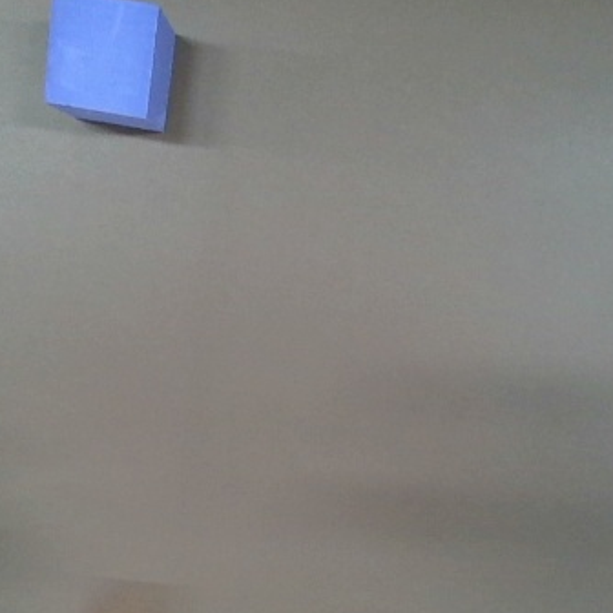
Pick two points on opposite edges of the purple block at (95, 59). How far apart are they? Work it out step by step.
Real span ≈ 7.5 cm
Edges: (45, 53), (172, 69)
Span in pixels = √((172 - 45)² + (69 - 53)²) = 128 px
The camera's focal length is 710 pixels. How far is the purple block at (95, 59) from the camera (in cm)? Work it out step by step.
Distance from the camera = focal length × real span / span in pixels = 710 × 7.5 / 128 = 41.6 cm
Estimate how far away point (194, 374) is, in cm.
49.1
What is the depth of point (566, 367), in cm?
48.2
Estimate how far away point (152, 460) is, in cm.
50.7
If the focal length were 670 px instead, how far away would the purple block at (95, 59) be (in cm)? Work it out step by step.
Distance from the camera = focal length × real span / span in pixels = 670 × 7.5 / 128 = 39.3 cm
